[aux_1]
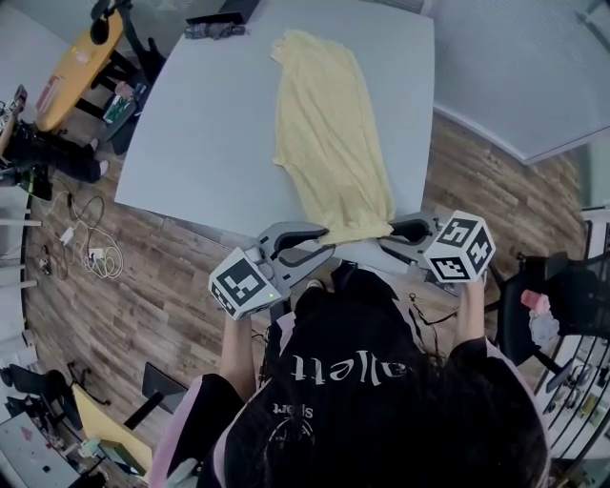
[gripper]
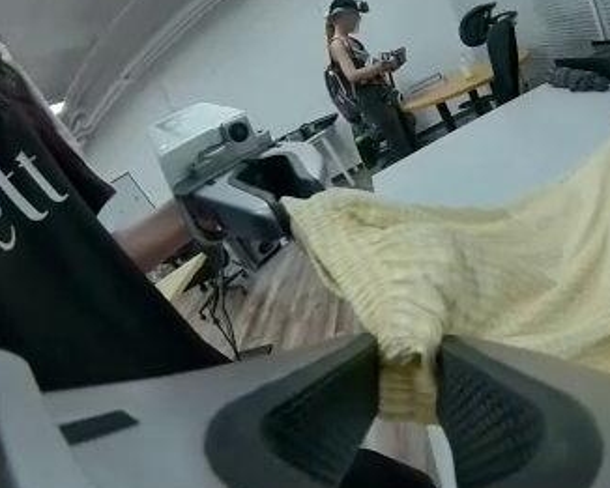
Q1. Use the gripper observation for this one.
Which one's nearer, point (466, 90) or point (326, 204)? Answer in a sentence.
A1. Out of point (466, 90) and point (326, 204), closest to the camera is point (326, 204).

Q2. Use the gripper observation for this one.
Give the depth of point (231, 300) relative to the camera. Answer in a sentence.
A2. The distance from the camera to point (231, 300) is 299 centimeters.

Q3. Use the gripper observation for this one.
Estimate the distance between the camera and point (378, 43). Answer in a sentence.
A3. The distance between the camera and point (378, 43) comes out to 263 centimeters.

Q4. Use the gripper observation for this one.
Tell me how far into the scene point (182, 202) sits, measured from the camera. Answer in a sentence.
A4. Relative to the camera, point (182, 202) sits at a depth of 24 centimeters.

